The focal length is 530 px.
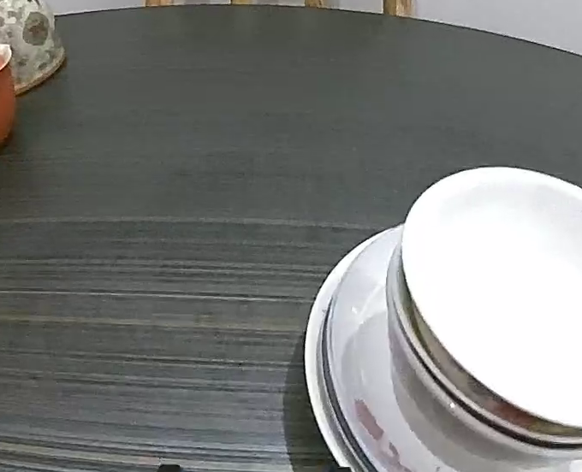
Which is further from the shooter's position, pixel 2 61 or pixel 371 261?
pixel 2 61

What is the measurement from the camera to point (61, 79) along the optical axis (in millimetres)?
450

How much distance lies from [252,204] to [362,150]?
10.1cm

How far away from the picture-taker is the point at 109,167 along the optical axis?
353 millimetres

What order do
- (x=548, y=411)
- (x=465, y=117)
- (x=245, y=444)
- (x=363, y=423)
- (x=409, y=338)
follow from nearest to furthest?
(x=548, y=411), (x=409, y=338), (x=363, y=423), (x=245, y=444), (x=465, y=117)

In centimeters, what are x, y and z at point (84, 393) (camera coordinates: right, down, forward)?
(-9.9, 7.3, 22.9)

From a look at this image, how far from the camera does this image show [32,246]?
0.296 meters

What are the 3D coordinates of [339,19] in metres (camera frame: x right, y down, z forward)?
(0.058, -0.252, 0.569)

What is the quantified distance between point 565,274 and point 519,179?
0.043 m

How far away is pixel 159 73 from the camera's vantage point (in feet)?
1.489

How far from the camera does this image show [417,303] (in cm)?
15.5

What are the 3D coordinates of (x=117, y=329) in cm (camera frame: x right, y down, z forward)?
(-8.9, 4.7, 25.6)

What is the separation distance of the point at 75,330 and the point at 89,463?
76mm

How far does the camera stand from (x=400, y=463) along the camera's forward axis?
18.8 centimetres

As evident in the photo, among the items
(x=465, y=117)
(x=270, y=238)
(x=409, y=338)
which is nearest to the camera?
(x=409, y=338)

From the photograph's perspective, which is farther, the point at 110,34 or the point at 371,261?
the point at 110,34

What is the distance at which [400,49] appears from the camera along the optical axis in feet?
1.715

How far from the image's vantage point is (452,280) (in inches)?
7.12

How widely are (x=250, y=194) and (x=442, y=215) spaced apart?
0.556 ft

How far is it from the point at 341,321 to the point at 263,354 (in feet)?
0.159

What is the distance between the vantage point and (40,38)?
0.426 m

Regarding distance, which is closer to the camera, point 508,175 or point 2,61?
point 508,175

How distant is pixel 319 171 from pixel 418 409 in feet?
0.690
